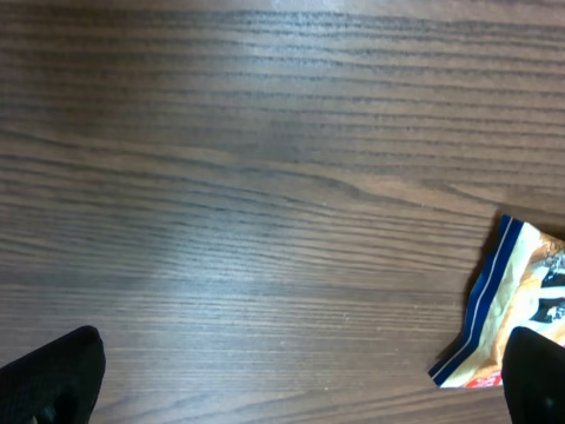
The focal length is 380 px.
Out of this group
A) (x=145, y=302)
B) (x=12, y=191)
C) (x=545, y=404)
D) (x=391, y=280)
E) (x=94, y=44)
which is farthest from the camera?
(x=391, y=280)

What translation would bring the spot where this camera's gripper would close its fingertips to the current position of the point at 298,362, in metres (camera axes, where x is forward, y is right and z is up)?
(0.157, 0.008, -0.065)

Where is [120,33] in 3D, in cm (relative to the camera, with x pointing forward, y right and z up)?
(15.3, -6.4, 7.1)

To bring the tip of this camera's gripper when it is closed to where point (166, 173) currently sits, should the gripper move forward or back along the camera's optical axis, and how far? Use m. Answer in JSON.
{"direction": "forward", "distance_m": 0.086}

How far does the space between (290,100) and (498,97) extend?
109 mm

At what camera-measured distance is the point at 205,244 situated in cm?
20.2

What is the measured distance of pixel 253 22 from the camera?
0.521 feet

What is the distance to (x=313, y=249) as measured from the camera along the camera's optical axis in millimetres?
214

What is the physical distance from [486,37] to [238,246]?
16.0cm

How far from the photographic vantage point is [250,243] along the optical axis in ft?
0.675

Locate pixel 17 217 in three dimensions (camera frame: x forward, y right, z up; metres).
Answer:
(0.179, -0.122, -0.002)

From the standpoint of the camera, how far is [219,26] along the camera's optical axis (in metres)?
0.157

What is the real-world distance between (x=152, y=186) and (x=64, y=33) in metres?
0.070

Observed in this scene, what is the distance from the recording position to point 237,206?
0.640 ft

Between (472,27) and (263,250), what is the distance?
150 mm

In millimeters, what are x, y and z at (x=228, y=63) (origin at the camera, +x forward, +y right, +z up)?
(164, -23, 64)

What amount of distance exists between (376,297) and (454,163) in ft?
0.308

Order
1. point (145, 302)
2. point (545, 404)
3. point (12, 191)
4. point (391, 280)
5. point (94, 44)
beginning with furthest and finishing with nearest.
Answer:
point (391, 280), point (145, 302), point (12, 191), point (94, 44), point (545, 404)

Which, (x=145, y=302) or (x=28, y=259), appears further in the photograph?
(x=145, y=302)

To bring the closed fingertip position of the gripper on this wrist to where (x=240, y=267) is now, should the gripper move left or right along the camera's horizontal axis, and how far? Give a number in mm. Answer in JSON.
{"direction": "left", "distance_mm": 25}

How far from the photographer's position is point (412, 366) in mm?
275

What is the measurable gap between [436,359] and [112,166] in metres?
0.251

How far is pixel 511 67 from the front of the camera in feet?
0.608

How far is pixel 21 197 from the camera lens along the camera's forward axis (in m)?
0.175

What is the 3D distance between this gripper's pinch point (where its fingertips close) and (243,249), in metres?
0.115

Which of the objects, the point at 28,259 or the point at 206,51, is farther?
the point at 28,259

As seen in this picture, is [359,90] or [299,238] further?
[299,238]
